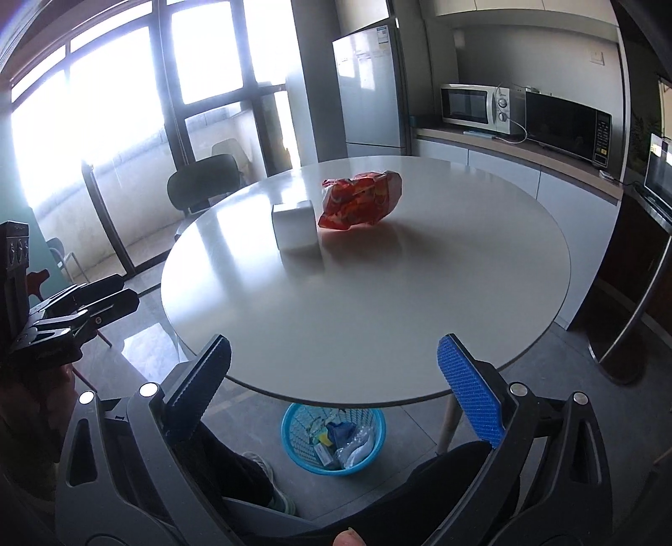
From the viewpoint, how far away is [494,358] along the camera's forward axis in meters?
0.182

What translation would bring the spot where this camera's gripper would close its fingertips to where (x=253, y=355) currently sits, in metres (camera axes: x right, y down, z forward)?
(-0.077, 0.048, 0.097)

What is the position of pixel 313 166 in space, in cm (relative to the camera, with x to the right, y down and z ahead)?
(-6.5, -30.6, 76.2)

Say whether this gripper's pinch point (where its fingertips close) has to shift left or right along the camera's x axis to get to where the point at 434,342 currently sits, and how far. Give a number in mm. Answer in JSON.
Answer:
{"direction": "right", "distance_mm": 87}

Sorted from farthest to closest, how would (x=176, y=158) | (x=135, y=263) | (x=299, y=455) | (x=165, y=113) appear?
(x=135, y=263), (x=176, y=158), (x=165, y=113), (x=299, y=455)

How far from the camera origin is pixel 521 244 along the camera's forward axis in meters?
0.303

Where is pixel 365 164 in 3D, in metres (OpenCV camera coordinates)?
(0.089, -0.290, 0.703)

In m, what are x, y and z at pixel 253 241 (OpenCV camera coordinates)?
(-0.134, -0.039, 0.410)

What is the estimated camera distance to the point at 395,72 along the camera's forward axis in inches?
41.50

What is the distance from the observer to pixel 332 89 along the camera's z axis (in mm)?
1506

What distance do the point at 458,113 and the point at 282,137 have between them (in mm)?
1457

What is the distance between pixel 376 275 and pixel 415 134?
1286mm

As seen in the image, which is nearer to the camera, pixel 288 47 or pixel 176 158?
pixel 288 47

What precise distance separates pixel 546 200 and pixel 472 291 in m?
0.921

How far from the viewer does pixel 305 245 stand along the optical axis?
0.363 meters

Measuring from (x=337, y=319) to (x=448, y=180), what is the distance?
0.459m

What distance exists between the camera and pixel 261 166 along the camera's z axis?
2.185 meters

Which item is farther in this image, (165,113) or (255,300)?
(165,113)

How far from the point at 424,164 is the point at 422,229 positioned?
38.9cm

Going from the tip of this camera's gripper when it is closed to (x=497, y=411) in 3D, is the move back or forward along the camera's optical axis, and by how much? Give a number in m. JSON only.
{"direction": "back", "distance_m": 0.070}

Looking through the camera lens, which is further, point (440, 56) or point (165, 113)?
point (165, 113)

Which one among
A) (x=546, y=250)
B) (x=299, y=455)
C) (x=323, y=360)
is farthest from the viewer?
(x=299, y=455)

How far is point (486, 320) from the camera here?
0.217 meters

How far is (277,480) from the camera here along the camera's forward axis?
2.024ft

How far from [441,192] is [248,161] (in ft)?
7.977

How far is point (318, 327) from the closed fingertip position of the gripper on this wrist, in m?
0.120

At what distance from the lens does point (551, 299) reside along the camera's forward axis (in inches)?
8.46
